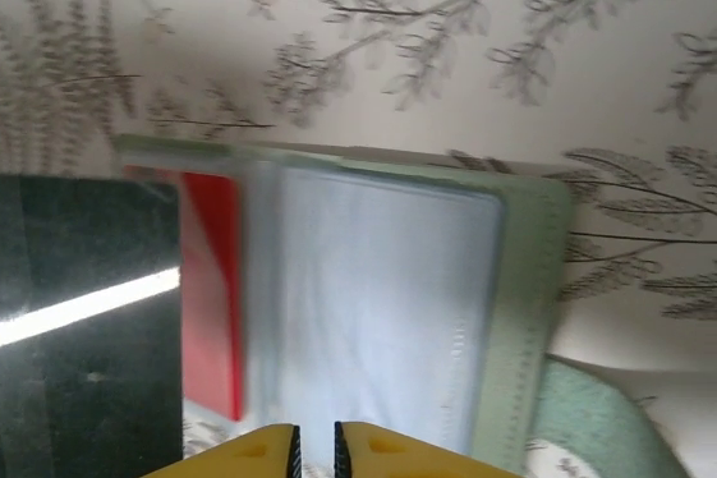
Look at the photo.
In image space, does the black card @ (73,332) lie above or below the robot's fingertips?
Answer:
In the image, the black card @ (73,332) is above the robot's fingertips.
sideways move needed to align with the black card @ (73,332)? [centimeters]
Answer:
5.9 cm to the left, roughly.
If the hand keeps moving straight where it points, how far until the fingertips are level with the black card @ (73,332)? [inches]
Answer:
It's 1.3 in.
